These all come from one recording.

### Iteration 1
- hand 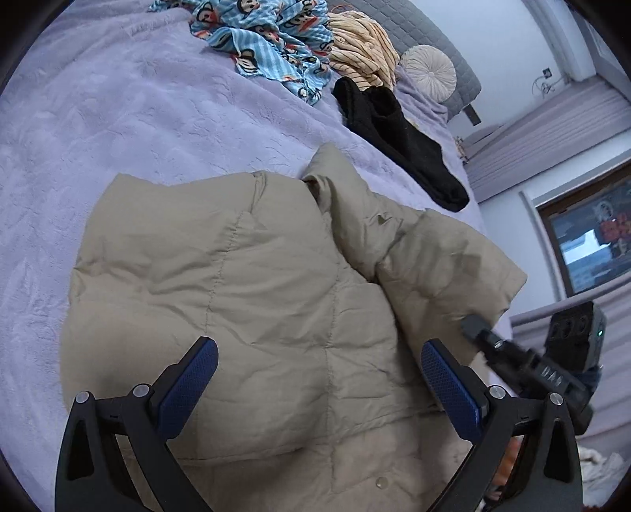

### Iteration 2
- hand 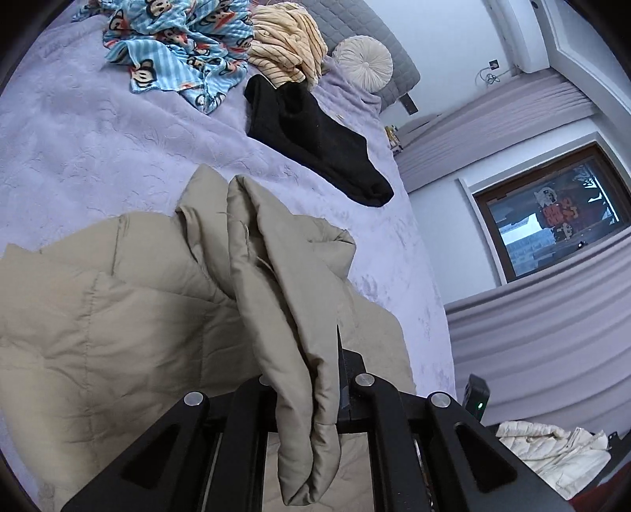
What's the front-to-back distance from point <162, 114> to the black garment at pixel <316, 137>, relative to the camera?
Estimated 233 millimetres.
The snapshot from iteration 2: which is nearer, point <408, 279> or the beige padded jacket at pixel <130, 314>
The beige padded jacket at pixel <130, 314> is closest.
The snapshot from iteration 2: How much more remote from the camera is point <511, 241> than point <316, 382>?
Point <511, 241> sits 1196 millimetres further back.
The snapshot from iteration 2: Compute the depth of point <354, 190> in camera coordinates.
It's roughly 604 millimetres from the lens.
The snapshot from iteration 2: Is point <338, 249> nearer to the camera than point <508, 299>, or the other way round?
point <338, 249>
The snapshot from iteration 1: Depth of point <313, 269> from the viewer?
191 millimetres from the camera.
